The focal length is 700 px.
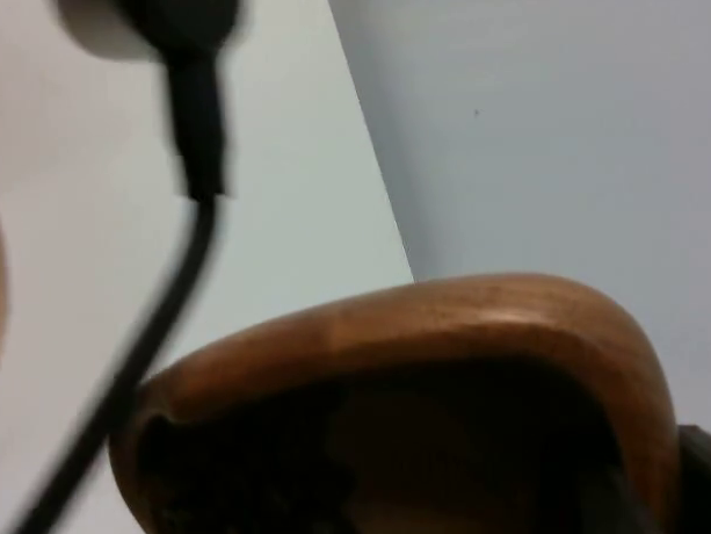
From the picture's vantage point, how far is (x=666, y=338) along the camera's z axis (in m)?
0.53

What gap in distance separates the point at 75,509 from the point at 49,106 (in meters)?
0.20

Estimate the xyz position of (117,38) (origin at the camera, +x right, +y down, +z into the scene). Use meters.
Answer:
(-0.037, -0.035, 0.112)

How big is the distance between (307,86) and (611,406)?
431mm

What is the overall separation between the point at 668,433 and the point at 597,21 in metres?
0.40

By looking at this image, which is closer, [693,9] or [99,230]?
[99,230]

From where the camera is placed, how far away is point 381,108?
57.1 centimetres

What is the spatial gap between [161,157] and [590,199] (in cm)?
29.6

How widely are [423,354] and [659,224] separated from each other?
439mm

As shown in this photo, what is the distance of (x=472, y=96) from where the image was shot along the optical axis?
51.7 cm

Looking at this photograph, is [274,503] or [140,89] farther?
[140,89]

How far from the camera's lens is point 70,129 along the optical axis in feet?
1.16

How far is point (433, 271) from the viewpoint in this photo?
63.4 cm

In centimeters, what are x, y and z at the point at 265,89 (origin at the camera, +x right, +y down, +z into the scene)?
(-5.8, -11.4, 46.1)

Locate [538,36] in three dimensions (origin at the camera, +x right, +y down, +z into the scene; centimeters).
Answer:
(11.8, -14.9, 46.6)

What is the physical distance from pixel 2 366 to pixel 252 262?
0.546 feet

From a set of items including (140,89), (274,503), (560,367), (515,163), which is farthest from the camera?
(515,163)

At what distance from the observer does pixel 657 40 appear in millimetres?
425

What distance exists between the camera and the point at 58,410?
0.35 meters

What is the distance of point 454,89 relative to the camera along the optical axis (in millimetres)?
523

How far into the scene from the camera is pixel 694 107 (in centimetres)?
43.3

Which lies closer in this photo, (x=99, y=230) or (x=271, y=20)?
(x=99, y=230)

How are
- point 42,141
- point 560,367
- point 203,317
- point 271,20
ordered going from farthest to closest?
point 271,20
point 203,317
point 42,141
point 560,367
